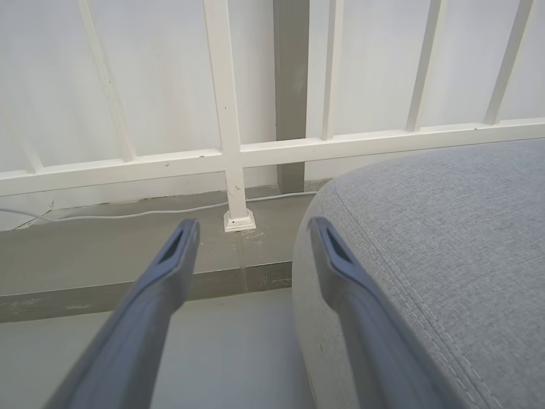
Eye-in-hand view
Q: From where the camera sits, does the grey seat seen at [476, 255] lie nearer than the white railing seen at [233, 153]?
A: Yep
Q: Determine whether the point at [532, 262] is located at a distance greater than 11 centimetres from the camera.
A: Yep
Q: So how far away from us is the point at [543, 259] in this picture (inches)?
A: 6.6 inches from the camera.
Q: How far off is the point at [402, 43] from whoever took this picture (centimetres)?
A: Its depth is about 76.4 centimetres.
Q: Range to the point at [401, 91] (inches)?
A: 32.8 inches.
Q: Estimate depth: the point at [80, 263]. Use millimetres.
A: The point at [80, 263] sits about 546 millimetres away.
